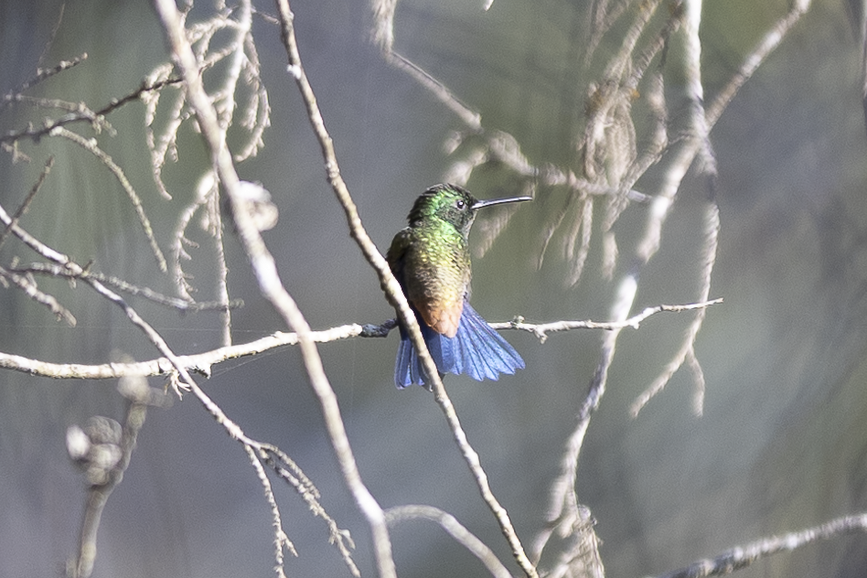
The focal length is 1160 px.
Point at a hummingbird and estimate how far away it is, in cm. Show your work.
Pixel: (444, 290)
Edges: (433, 186), (455, 372)
Span in the image = √((455 − 433)² + (372 − 186)²) = 187 px
Physical span ≈ 7.5 cm
Depth = focal length × physical span ÷ span in the image = 1160 × 7.5 ÷ 187 = 46.5 cm
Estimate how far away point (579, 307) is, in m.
0.450
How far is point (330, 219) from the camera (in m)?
0.477
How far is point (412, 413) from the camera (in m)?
0.464
